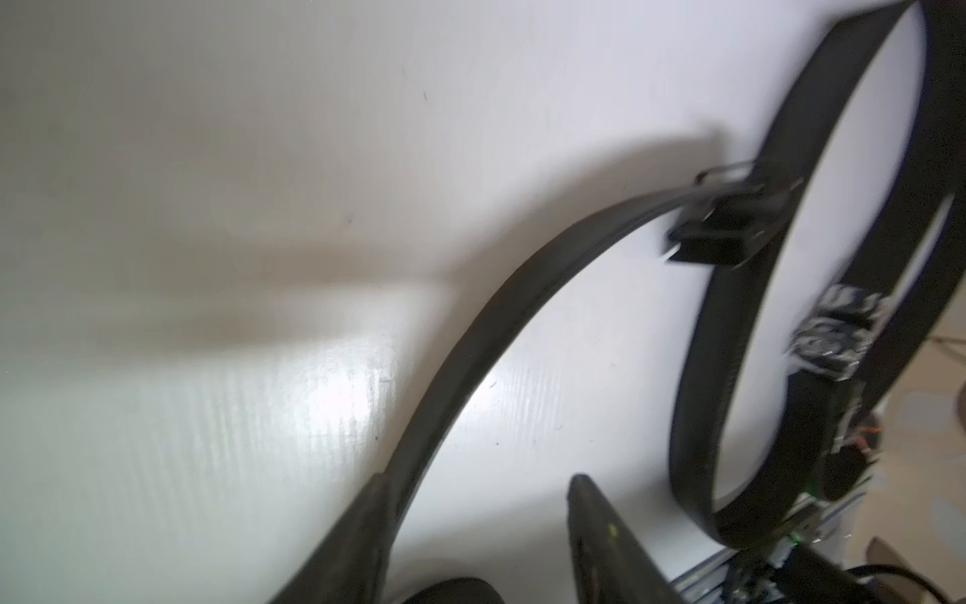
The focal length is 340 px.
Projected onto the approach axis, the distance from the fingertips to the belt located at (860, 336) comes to 6.8 inches.
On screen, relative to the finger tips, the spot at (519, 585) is lower.
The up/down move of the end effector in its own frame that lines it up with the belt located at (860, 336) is 2.4 inches down.
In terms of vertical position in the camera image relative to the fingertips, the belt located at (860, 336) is further up.
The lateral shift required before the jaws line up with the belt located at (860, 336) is 12.3 inches right.
